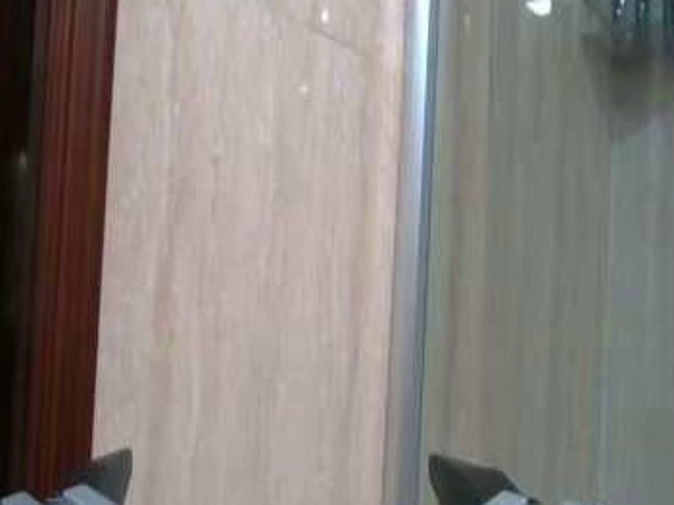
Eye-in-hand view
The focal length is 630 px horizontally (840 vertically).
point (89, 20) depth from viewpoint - 23.2 in
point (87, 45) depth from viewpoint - 23.1 in
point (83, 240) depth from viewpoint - 22.9 in
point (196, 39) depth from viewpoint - 27.8 in
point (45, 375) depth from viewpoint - 22.1 in
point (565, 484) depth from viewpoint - 57.3 in
